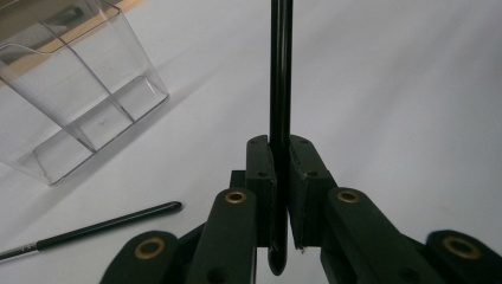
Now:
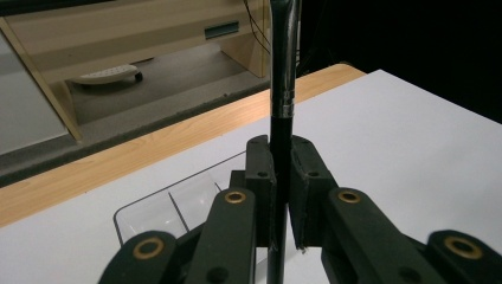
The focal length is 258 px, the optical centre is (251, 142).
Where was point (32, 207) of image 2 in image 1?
out of view
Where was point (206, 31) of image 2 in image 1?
out of view
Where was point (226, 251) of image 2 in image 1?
on the gripper
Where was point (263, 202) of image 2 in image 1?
on the gripper
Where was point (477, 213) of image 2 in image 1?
[379, 12]
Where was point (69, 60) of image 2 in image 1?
out of view
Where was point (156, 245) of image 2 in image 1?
on the gripper
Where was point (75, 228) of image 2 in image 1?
out of view
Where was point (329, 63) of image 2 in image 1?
out of view
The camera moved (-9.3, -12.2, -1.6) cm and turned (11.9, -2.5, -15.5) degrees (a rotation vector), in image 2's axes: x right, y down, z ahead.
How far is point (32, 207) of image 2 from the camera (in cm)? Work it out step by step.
Match in image 1: out of view, so can't triangulate
Depth by eye ≈ 33.7 cm
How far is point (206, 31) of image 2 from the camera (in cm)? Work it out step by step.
Match in image 1: out of view, so can't triangulate
Depth by eye ≈ 141.0 cm
